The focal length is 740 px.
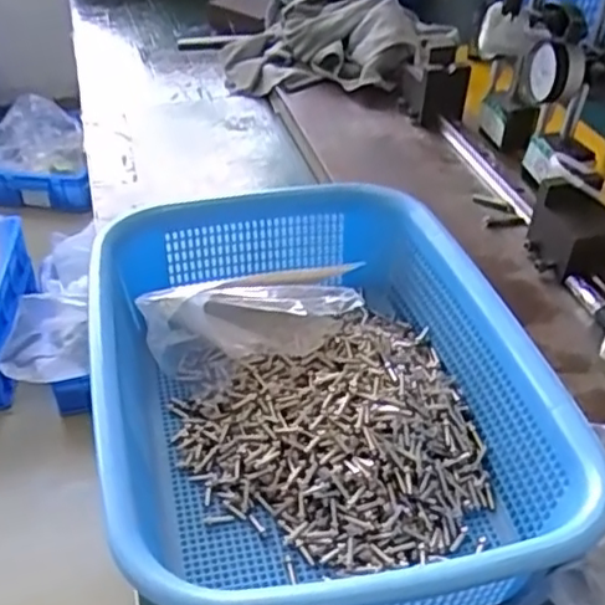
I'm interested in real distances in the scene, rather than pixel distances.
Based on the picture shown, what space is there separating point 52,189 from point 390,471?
2001 millimetres

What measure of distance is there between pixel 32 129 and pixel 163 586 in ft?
7.234

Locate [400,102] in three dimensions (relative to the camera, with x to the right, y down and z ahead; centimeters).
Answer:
(8.9, -18.2, 70.6)

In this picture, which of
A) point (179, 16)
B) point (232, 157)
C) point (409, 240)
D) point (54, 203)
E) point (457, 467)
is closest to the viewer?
point (457, 467)

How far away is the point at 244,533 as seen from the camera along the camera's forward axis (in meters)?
0.355

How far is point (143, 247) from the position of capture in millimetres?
467

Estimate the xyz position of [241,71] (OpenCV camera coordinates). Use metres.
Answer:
(-0.068, -0.247, 0.817)

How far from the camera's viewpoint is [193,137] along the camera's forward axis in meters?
0.712

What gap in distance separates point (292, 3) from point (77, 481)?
93.1cm

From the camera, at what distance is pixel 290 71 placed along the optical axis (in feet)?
2.516

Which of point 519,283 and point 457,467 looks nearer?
point 457,467

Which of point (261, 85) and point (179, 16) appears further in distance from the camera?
point (179, 16)

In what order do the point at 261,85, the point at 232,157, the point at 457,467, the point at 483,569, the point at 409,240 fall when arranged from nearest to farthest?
the point at 483,569 → the point at 457,467 → the point at 409,240 → the point at 232,157 → the point at 261,85

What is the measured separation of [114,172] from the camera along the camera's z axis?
0.672m

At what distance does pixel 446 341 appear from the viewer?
1.424 ft

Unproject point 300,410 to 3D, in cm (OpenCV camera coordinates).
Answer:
(-0.2, 5.8, 38.6)

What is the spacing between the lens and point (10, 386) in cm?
148.5

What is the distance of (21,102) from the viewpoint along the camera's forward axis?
2.225m

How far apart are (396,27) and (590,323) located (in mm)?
383

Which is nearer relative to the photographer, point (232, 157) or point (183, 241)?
point (183, 241)

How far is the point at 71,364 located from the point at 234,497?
116.0 cm

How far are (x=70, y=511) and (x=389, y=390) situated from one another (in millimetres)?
1065

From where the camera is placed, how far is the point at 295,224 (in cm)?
49.0
